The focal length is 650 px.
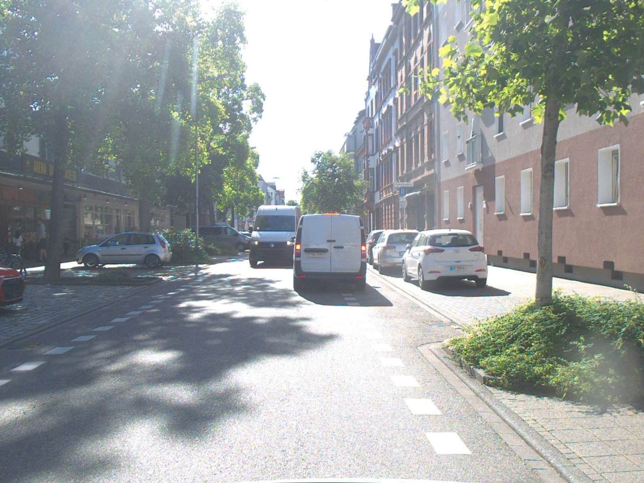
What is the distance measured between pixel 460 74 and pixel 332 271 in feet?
29.6

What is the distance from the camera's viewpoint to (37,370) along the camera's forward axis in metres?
7.68

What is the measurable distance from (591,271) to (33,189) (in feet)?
87.2

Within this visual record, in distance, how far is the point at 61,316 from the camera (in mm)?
12395

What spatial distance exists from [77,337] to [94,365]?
96.4 inches

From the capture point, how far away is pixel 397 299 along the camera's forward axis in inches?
582

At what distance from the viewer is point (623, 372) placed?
6.08 metres

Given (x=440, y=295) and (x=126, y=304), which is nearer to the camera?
(x=126, y=304)

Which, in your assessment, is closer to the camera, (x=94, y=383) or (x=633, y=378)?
(x=633, y=378)

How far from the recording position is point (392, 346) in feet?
29.1

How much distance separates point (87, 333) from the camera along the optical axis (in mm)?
10351

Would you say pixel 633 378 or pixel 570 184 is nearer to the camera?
pixel 633 378

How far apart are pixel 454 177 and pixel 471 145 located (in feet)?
11.6

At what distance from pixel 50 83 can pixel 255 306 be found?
8477 mm

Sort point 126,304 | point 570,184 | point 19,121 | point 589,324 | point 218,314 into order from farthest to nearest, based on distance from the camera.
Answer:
point 19,121
point 570,184
point 126,304
point 218,314
point 589,324

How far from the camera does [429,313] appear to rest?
12483mm

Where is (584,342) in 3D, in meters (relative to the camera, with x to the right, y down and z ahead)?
(2.64, 0.97, 6.55)

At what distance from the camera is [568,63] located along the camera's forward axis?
6.59 meters

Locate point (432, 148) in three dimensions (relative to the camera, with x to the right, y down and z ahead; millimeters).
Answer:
(6293, -5061, 36935)

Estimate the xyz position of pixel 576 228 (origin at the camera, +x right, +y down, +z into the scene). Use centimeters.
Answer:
(683, -33, 1743)

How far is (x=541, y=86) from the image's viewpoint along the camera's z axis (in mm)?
6841

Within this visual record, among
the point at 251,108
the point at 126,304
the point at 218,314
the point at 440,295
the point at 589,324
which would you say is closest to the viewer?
the point at 589,324

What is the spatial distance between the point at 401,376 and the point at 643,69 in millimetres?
3763
